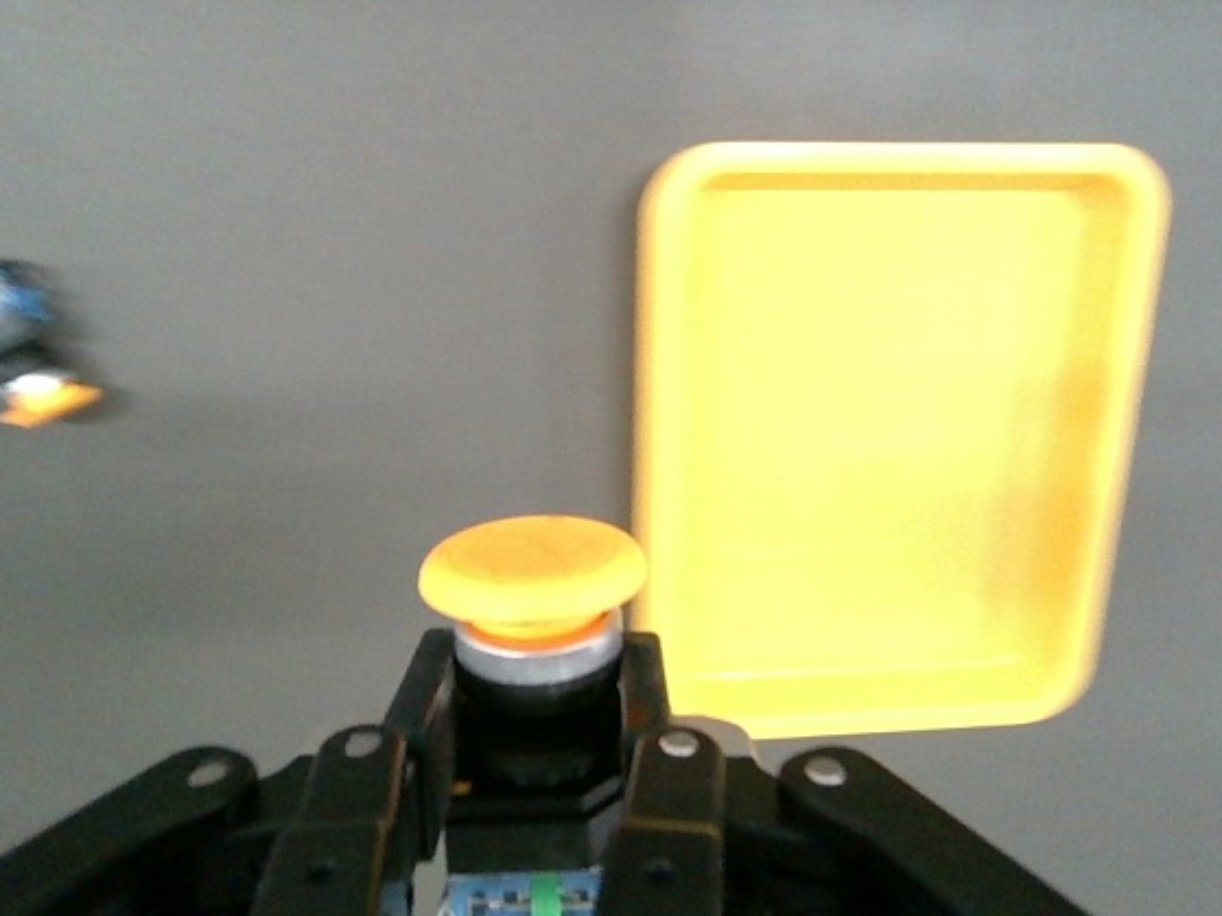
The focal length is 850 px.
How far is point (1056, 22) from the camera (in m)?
0.423
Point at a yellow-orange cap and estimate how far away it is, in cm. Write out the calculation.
Position in the image: (532, 578)
Endpoints: (420, 579), (643, 579)
Size in pixels = 643 - 420 = 223 px
True size ≈ 3.7 cm
Depth = focal length * true size / size in pixels = 850 * 3.7 / 223 = 14.1 cm
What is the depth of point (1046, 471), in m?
0.483
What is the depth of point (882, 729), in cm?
49.6
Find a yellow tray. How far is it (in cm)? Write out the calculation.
Position in the image: (895, 335)
Endpoints: (637, 436), (1129, 444)
Size in pixels = sqrt((1129 - 637)^2 + (444 - 436)^2) = 492 px
True size ≈ 26.9 cm
Depth = focal length * true size / size in pixels = 850 * 26.9 / 492 = 46.5 cm
